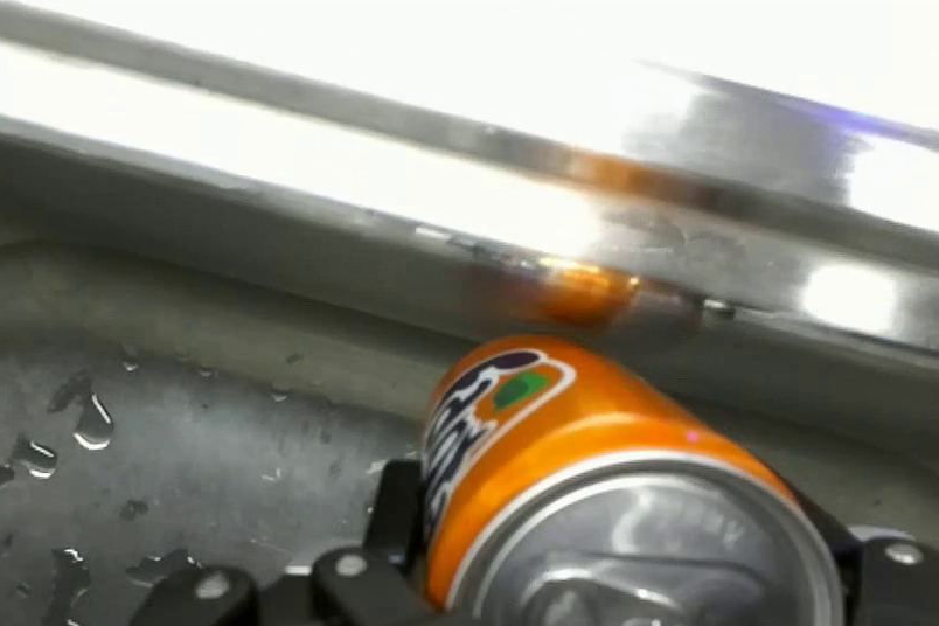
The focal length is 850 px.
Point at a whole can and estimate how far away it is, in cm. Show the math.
Position in the image: (626, 544)
Edge pixels: (424, 507), (807, 519)
Span in the image = √((807 - 424)² + (519 - 507)²) = 383 px
Real span ≈ 6.0 cm
Distance = focal length · real span / span in the image = 850 · 6.0 / 383 = 13.3 cm
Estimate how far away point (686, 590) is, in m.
0.129
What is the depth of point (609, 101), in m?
0.159
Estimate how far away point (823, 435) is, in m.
0.267
